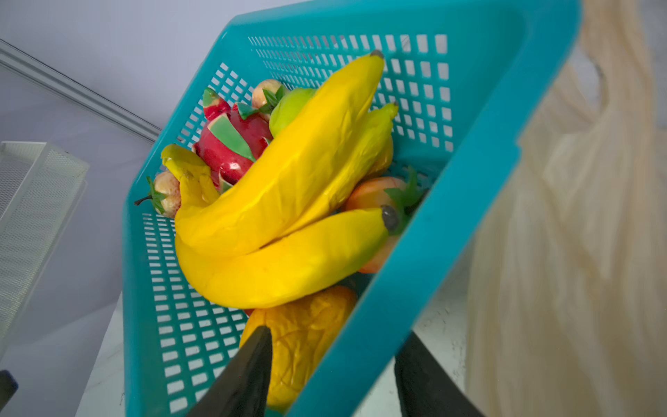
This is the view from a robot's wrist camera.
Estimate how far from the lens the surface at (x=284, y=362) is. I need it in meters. About 0.134 meters
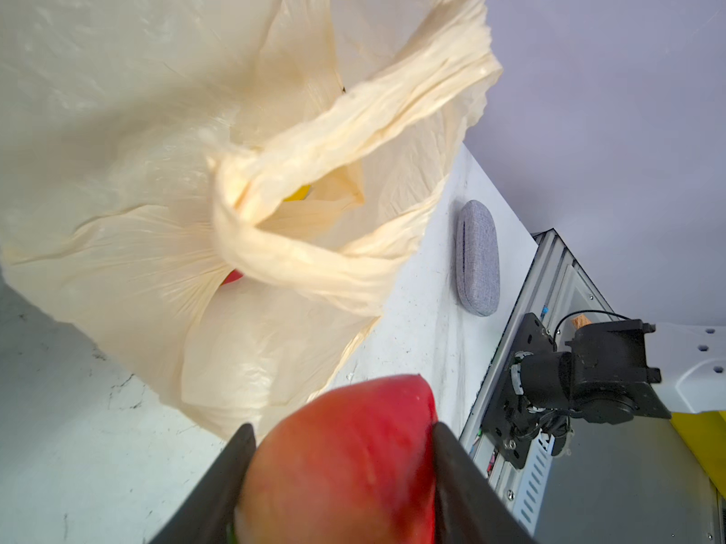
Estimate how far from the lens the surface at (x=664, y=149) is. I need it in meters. About 0.464 meters
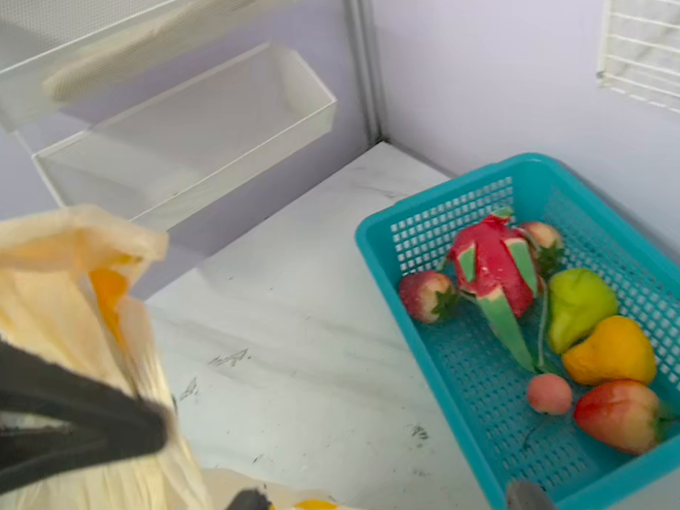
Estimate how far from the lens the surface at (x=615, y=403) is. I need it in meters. About 0.435 meters
